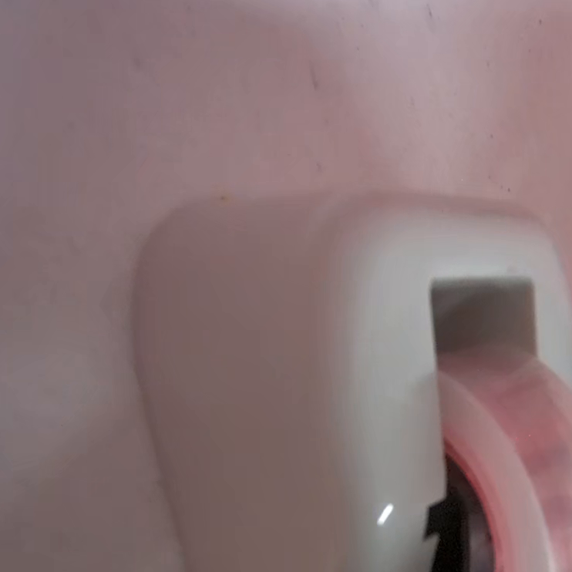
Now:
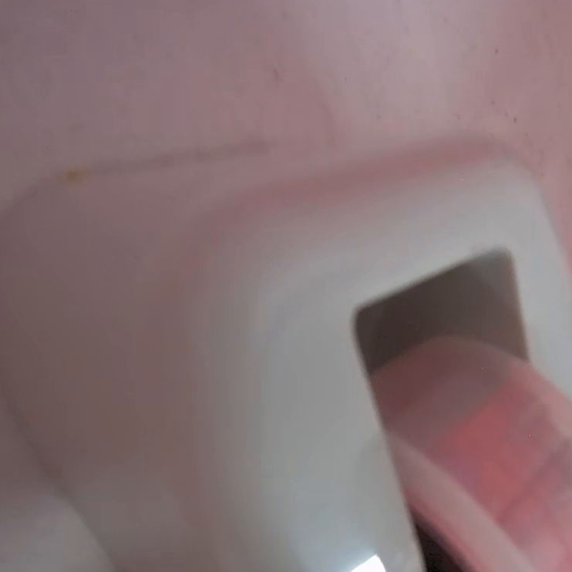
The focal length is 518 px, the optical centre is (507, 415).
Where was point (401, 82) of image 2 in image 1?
[416, 165]
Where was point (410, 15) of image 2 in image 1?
[423, 113]
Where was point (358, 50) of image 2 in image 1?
[382, 143]
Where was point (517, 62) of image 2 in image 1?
[510, 143]
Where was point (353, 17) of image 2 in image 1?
[379, 118]
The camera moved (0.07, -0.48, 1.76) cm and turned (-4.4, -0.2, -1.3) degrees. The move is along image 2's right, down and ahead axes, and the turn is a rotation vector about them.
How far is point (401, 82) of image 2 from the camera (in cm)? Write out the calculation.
In image 1: (416, 165)
Lens distortion: small, but non-square pixels can throw off triangulation
Depth ≈ 9.6 cm
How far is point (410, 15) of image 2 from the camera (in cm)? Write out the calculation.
In image 1: (423, 113)
Lens distortion: small, but non-square pixels can throw off triangulation
Depth ≈ 9.5 cm
